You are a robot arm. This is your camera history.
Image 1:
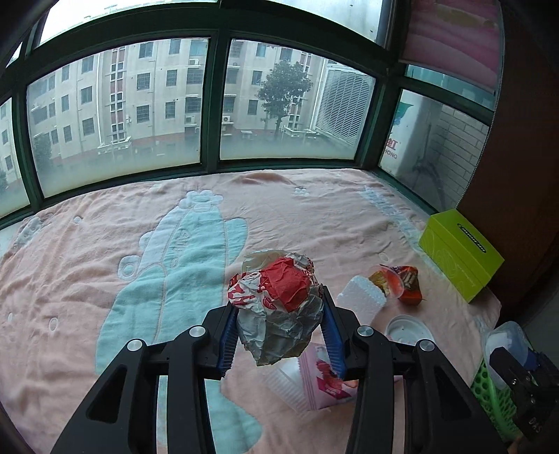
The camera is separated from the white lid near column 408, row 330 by 27 cm.
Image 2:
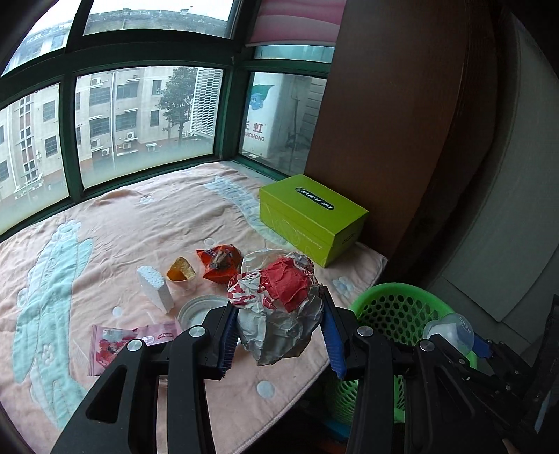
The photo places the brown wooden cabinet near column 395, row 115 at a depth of 34 cm.
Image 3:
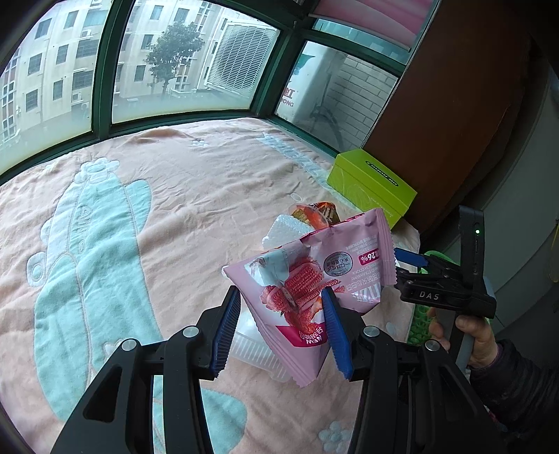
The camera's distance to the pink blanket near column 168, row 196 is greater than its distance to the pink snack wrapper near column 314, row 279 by 18 cm.
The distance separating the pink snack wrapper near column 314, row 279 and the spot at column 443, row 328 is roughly 20 cm.
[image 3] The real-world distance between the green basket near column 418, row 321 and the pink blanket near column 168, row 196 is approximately 50 cm.
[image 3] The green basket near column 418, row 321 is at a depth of 33 cm.
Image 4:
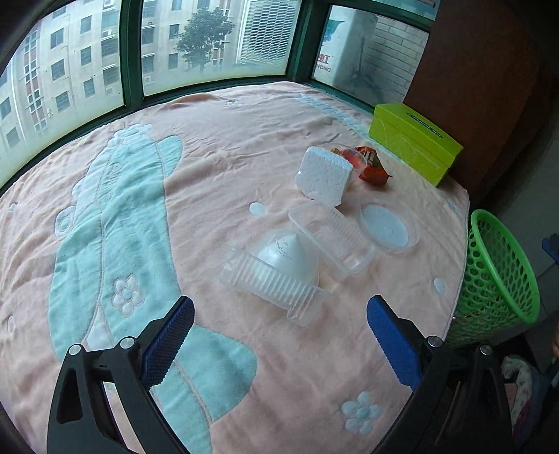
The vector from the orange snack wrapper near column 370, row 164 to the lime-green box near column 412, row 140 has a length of 18 cm.
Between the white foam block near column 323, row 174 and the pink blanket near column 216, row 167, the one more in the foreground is the white foam block.
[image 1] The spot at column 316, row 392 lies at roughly 15 cm from the camera.
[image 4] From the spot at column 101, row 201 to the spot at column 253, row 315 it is 25 cm.
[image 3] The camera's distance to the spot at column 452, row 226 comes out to 71 cm.
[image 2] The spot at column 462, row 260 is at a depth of 51 cm.
